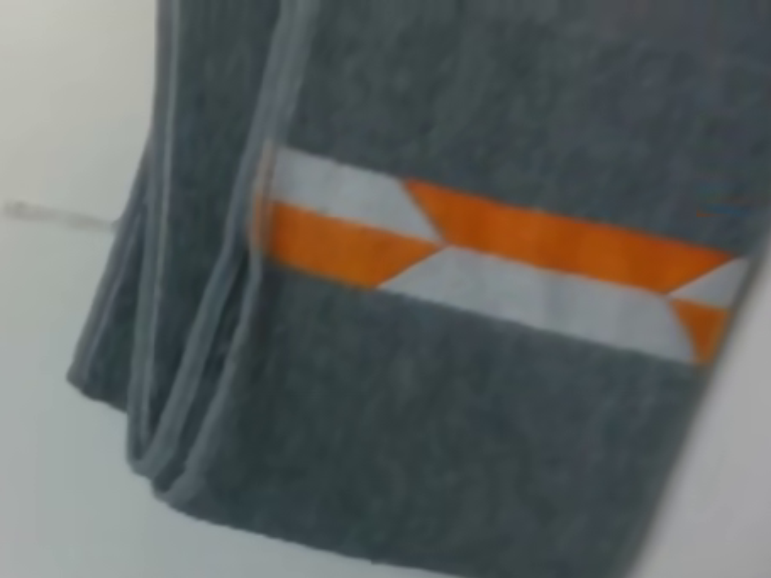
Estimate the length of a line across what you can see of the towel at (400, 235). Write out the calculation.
Actual size ≈ 18.0 cm
Endpoints: (138, 172), (731, 316)
Size in the image = √((731 − 138)² + (316 − 172)²) = 610 px
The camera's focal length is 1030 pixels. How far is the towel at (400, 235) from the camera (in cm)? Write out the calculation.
Distance = focal length × actual size ÷ size in the image = 1030 × 18.0 ÷ 610 = 30.4 cm
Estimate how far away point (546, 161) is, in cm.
29.6
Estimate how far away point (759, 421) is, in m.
0.32
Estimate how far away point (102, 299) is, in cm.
31.9
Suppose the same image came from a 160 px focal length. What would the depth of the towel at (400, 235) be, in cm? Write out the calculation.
Distance = focal length × actual size ÷ size in the image = 160 × 18.0 ÷ 610 = 4.7 cm
